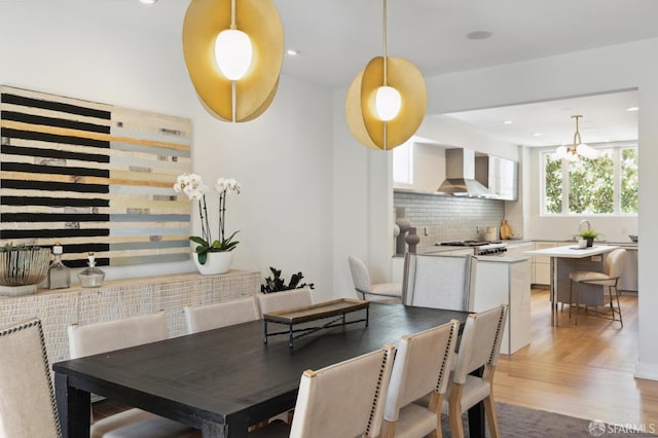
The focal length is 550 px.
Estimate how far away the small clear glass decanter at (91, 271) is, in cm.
342.0
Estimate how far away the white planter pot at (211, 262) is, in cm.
413.7
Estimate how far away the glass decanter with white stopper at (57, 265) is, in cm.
331.2
